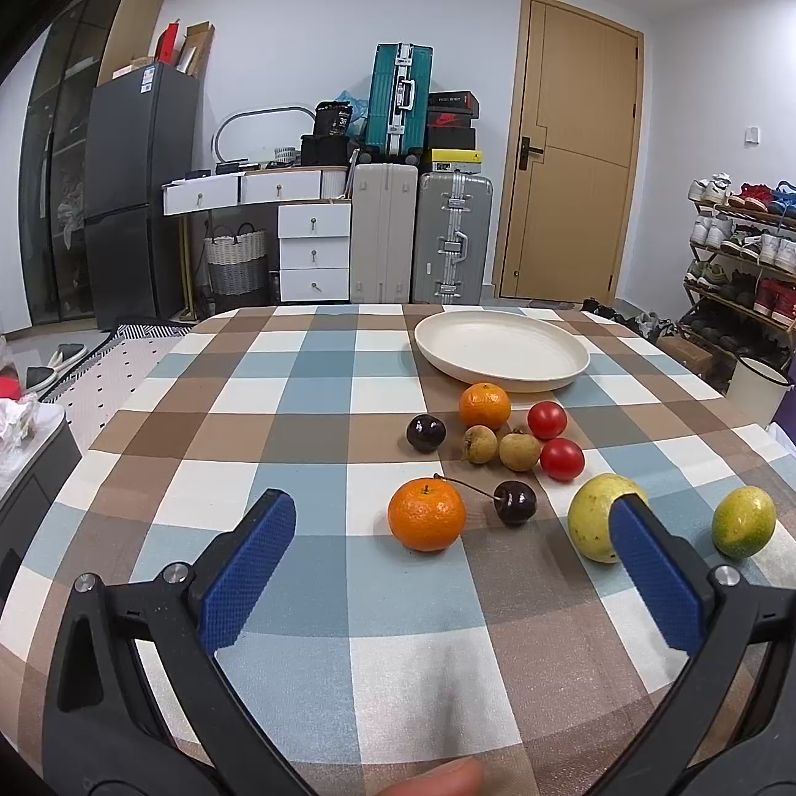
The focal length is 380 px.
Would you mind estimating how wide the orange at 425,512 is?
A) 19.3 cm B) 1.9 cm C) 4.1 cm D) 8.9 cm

C

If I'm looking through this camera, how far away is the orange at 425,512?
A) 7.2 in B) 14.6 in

A

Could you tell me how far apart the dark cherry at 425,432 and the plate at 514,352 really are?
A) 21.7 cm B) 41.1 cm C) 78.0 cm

A

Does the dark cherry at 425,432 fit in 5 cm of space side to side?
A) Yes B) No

A

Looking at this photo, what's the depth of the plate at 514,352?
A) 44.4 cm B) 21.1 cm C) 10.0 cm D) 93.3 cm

A

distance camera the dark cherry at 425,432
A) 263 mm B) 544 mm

A

